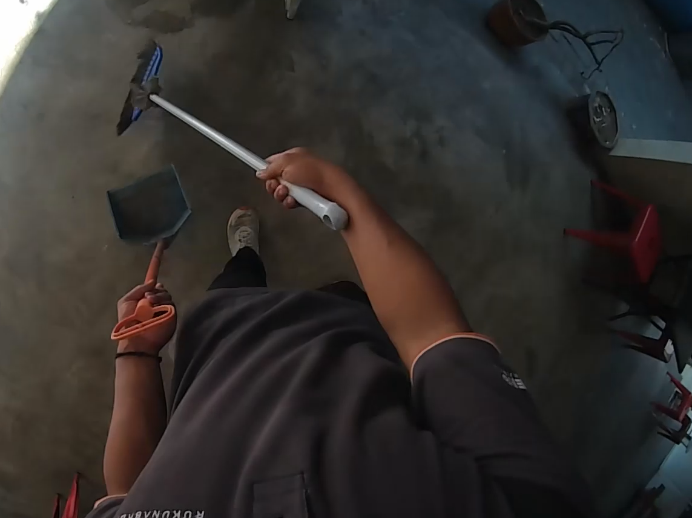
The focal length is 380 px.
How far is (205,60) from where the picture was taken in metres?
1.171

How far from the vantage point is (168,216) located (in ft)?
3.499

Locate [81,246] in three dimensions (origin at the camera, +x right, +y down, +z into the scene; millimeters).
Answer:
(-972, -51, 1141)

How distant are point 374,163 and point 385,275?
1.110 m

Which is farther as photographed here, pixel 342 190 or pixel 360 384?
pixel 342 190

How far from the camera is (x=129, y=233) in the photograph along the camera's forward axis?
102.5cm

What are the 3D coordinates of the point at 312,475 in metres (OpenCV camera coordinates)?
(-0.014, 0.132, 0.202)

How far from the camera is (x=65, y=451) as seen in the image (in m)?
1.467

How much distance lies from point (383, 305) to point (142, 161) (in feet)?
3.796

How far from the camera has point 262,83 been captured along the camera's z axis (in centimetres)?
124.6

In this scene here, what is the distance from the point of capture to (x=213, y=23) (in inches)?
44.73

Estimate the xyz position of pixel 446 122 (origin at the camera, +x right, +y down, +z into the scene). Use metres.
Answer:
(0.439, -0.556, 1.456)

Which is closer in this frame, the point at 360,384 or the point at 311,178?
the point at 360,384

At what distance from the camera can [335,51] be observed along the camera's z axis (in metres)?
1.272

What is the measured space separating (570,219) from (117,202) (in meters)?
2.107

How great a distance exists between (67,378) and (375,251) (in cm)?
164.5

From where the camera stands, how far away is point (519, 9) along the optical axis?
1.285 metres

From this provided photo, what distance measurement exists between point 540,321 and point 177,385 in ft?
6.669

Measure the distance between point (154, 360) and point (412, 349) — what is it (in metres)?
0.341

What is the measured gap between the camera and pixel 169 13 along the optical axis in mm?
1036
